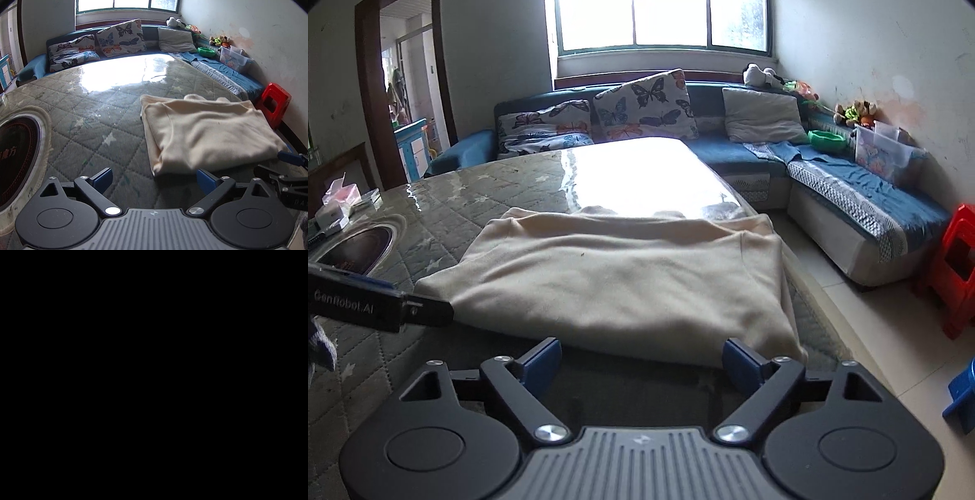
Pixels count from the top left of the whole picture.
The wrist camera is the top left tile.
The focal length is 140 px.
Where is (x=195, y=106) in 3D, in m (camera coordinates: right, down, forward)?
(0.076, -0.052, 0.251)

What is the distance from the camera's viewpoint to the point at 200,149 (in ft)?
0.58

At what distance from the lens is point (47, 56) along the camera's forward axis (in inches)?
44.69

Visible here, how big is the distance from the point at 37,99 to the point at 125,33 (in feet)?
5.56

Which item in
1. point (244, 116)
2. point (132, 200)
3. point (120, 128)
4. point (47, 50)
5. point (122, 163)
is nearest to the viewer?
point (132, 200)

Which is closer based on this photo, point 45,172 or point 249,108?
point 45,172

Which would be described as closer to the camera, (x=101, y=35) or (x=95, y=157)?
(x=95, y=157)

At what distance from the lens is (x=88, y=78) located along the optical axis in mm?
346

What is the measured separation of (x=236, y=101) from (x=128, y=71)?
32.0 cm

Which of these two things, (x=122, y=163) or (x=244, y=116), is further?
(x=244, y=116)

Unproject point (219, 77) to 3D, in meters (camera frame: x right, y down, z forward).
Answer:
(0.676, -0.599, 1.291)

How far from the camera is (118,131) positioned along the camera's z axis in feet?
0.73

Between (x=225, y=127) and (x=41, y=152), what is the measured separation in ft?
1.01

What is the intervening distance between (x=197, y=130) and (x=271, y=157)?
0.510ft

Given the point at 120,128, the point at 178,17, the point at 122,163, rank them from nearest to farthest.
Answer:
1. the point at 122,163
2. the point at 120,128
3. the point at 178,17

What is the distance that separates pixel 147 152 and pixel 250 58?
197.2 cm

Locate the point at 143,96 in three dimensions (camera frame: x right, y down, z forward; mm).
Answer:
(-20, -74, 266)

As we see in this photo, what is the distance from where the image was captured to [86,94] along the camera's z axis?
0.29 meters

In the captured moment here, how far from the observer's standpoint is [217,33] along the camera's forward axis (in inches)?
66.48

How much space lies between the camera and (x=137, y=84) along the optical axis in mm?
336

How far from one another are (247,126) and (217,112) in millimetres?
68

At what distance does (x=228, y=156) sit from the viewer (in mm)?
174

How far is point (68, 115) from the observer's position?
23.9 cm
